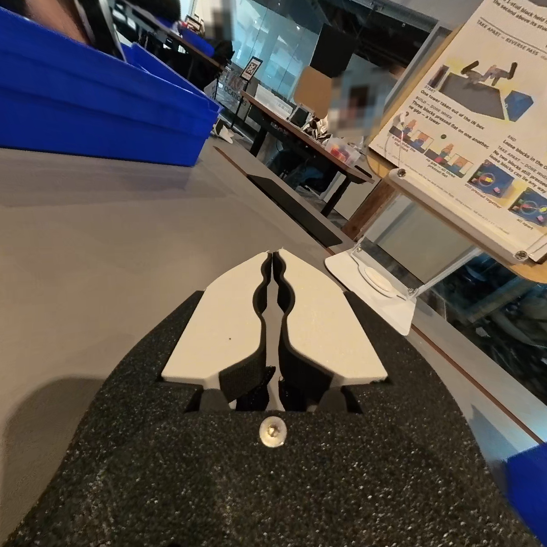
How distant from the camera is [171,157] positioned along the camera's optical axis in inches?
13.62

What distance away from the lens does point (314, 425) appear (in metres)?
0.049

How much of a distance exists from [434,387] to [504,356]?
3.425 meters

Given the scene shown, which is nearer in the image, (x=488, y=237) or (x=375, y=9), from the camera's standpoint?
(x=488, y=237)

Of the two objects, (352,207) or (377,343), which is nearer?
(377,343)

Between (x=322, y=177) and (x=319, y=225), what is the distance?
2.015 meters

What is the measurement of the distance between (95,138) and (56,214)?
12.5 cm

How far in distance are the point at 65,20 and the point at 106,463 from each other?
387 mm

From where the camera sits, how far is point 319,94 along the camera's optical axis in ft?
5.559

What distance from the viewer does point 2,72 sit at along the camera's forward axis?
6.87 inches

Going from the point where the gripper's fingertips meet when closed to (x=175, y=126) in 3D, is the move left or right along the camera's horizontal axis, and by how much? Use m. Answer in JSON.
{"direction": "left", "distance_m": 0.133}

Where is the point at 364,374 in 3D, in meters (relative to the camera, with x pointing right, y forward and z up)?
(0.025, 0.063, -0.028)

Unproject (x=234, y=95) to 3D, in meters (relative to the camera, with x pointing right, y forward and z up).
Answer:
(-0.849, 4.972, 3.854)

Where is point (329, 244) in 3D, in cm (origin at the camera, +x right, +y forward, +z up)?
(11.3, 46.4, 5.8)

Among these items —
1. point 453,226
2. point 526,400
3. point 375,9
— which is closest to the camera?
point 453,226

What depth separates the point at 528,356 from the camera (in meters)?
2.547

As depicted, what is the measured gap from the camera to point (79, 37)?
243mm

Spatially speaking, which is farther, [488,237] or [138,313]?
[488,237]

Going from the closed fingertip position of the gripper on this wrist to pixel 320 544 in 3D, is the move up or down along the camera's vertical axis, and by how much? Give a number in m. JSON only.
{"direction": "down", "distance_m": 0.053}

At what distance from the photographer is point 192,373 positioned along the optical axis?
6.4cm

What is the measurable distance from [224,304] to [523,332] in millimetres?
3248

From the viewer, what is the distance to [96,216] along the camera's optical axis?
205 millimetres

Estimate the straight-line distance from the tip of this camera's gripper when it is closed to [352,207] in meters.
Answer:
4.018

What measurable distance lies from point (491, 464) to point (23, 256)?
0.443 metres

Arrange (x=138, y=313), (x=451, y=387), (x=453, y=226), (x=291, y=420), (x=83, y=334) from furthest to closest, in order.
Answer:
(x=453, y=226)
(x=451, y=387)
(x=138, y=313)
(x=83, y=334)
(x=291, y=420)

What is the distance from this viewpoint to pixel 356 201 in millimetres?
3726

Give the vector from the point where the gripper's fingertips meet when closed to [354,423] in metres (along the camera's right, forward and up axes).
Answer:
(0.018, -0.093, -0.044)
